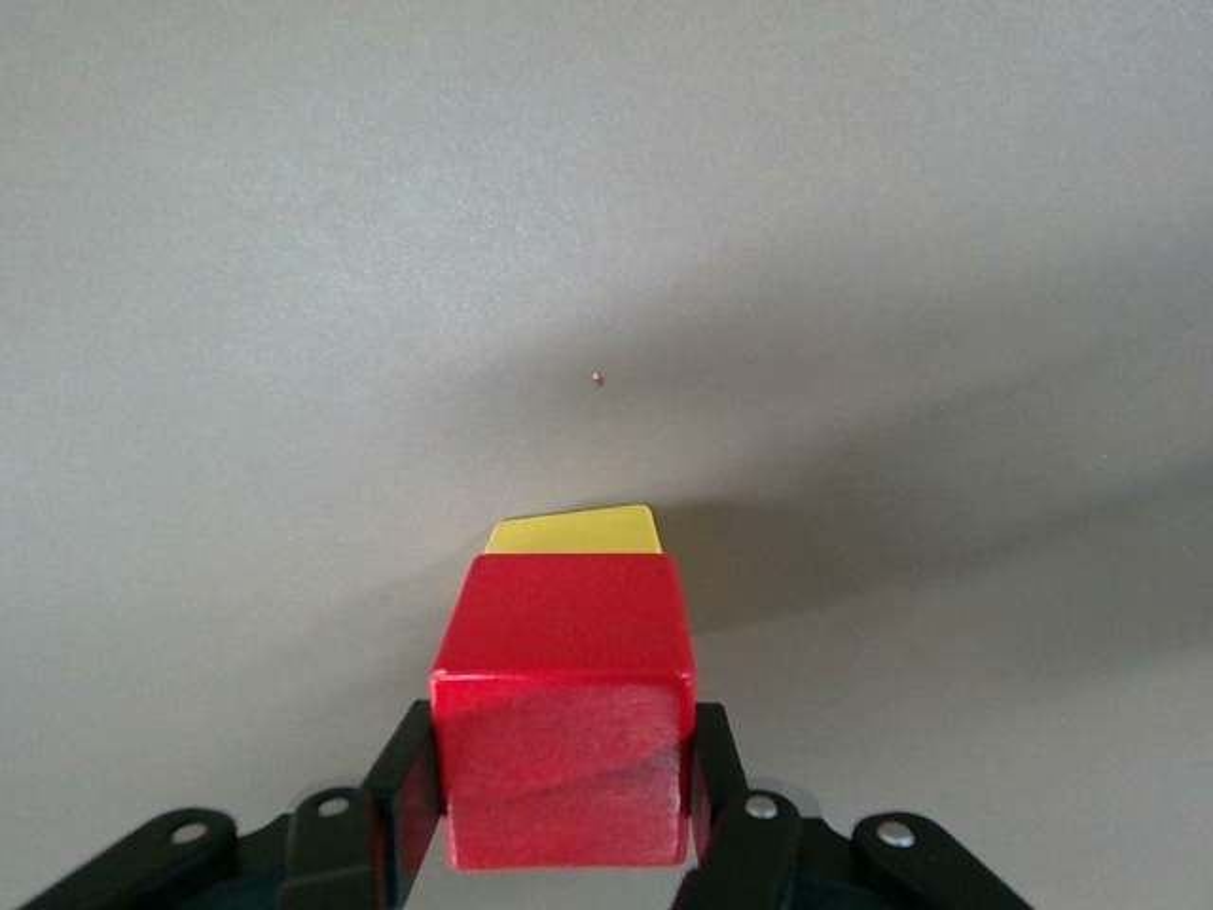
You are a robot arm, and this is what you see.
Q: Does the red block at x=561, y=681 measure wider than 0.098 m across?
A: No
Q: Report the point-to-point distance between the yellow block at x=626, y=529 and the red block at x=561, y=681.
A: Around 0.083 m
